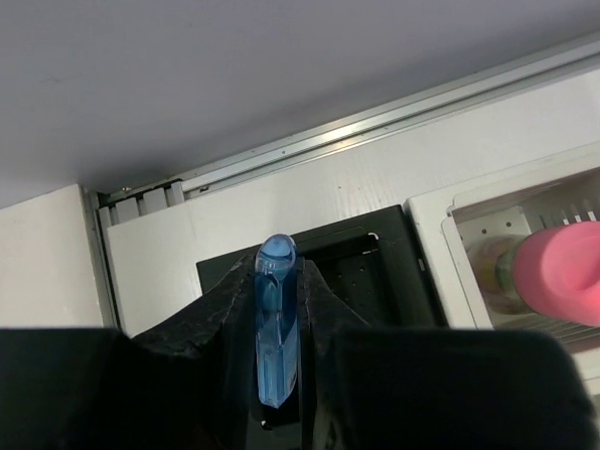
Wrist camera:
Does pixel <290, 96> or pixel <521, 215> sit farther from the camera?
pixel <290, 96>

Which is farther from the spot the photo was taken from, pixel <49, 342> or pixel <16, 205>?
pixel <16, 205>

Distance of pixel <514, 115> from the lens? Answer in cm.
roughly 31.3 cm

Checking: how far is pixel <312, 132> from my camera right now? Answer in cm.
roughly 36.6 cm

